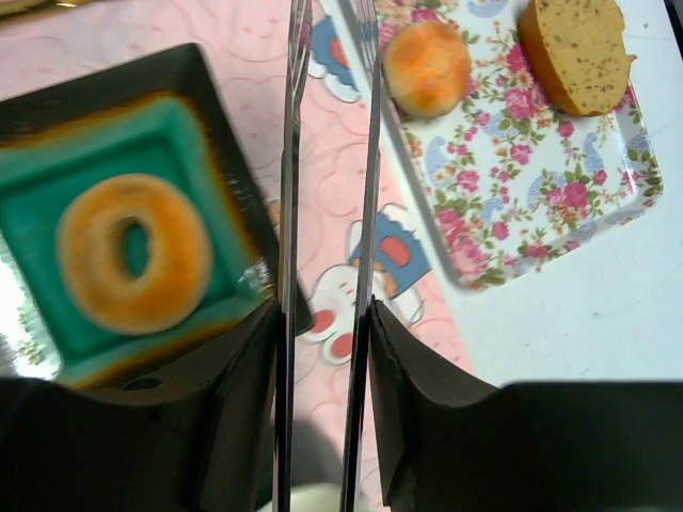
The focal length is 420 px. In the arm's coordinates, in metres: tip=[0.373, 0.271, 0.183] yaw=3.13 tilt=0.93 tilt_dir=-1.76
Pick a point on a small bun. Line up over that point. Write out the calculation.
Small bun: pixel (428, 63)
Spot straight below the gripper: (280, 288)
Gap right in the image ≈ 0.094 m
Gap up in the image ≈ 0.158 m
Image right, in the arm's axes = (cos(yaw), sin(yaw)) = (cos(3.13), sin(3.13)) = (-1.000, 0.012)
Image up, in the arm's axes = (-sin(yaw), cos(yaw)) = (-0.012, -1.000)
Move = gap right × image right + gap up × image up = 0.094 × (-1.000, 0.012) + 0.158 × (-0.012, -1.000) = (-0.096, -0.157) m
Target = tip + move = (0.373, 0.271) + (-0.096, -0.157) = (0.277, 0.114) m
Length of the move = √((-0.096)² + (-0.157)²) = 0.184 m
Lined up to begin with (within 0.02 m)? 0.184 ≥ 0.02, so no
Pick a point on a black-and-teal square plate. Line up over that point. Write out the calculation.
Black-and-teal square plate: pixel (147, 114)
Spot straight below the gripper: (280, 288)
Gap right in the image ≈ -0.091 m
Gap up in the image ≈ 0.115 m
Image right, in the arm's axes = (cos(yaw), sin(yaw)) = (cos(3.13), sin(3.13)) = (-1.000, 0.012)
Image up, in the arm's axes = (-sin(yaw), cos(yaw)) = (-0.012, -1.000)
Move = gap right × image right + gap up × image up = -0.091 × (-1.000, 0.012) + 0.115 × (-0.012, -1.000) = (0.090, -0.116) m
Target = tip + move = (0.373, 0.271) + (0.090, -0.116) = (0.463, 0.155) m
Length of the move = √(0.090² + (-0.116)²) = 0.147 m
Lined up to begin with (within 0.02 m)? 0.147 ≥ 0.02, so no
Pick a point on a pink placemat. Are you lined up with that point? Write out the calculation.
Pink placemat: pixel (240, 34)
Spot straight below the gripper: (280, 288)
Gap right in the image ≈ -0.033 m
Gap up in the image ≈ 0.183 m
Image right, in the arm's axes = (cos(yaw), sin(yaw)) = (cos(3.13), sin(3.13)) = (-1.000, 0.012)
Image up, in the arm's axes = (-sin(yaw), cos(yaw)) = (-0.012, -1.000)
Move = gap right × image right + gap up × image up = -0.033 × (-1.000, 0.012) + 0.183 × (-0.012, -1.000) = (0.031, -0.183) m
Target = tip + move = (0.373, 0.271) + (0.031, -0.183) = (0.404, 0.088) m
Length of the move = √(0.031² + (-0.183)²) = 0.186 m
Lined up (within 0.02 m)? 0.186 ≥ 0.02, so no
